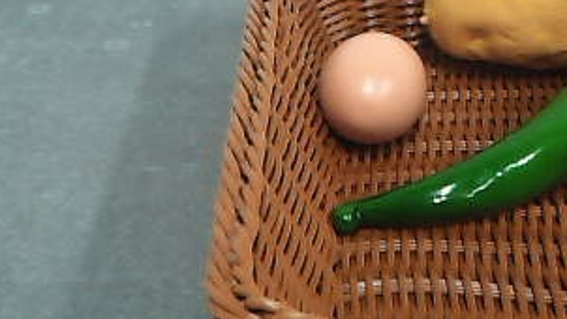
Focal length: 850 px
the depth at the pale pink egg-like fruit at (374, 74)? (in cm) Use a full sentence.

The pale pink egg-like fruit at (374, 74) is at a depth of 33.3 cm.

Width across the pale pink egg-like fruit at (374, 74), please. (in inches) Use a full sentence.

The estimated width of the pale pink egg-like fruit at (374, 74) is 1.7 in.

